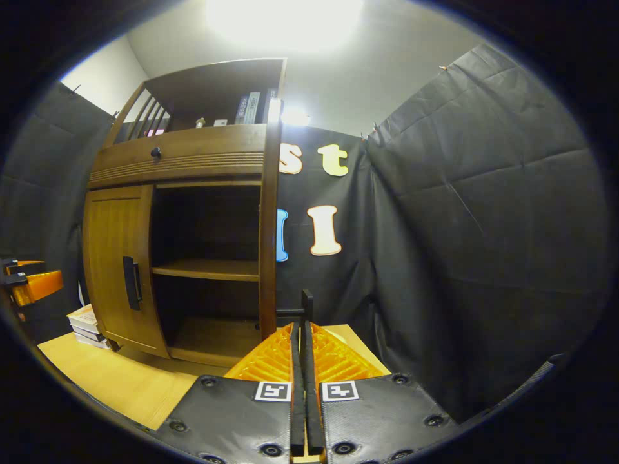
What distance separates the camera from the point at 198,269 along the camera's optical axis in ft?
1.443

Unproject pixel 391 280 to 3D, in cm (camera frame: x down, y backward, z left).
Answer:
(26.6, -92.8, -40.3)

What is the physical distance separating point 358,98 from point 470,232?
1581 millimetres

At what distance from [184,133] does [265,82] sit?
0.461 metres

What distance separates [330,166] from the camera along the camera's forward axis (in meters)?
1.266

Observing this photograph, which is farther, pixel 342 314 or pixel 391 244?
pixel 342 314

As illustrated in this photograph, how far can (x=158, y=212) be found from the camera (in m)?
0.427

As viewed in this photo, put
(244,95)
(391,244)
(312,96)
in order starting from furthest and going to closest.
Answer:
(312,96)
(391,244)
(244,95)

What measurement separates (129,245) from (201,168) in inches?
11.13

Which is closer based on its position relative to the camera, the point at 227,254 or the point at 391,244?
the point at 227,254

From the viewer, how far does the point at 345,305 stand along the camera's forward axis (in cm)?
120.8

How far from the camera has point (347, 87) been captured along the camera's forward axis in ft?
4.396

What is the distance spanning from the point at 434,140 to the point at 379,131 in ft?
1.866

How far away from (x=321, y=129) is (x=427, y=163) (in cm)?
87.3

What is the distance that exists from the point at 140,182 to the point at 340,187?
42.80 inches

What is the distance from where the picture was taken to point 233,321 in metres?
0.704

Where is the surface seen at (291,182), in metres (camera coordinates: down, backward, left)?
(-0.328, -1.176, 0.102)

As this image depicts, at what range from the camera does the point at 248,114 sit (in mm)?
564

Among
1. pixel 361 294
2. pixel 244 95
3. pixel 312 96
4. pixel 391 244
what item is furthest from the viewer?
pixel 312 96

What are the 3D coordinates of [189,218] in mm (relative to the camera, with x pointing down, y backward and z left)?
(-61, -678, 444)

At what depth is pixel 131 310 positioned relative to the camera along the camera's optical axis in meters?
0.349

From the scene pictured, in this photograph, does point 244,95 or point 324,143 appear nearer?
point 244,95

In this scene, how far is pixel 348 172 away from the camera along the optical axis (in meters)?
1.294
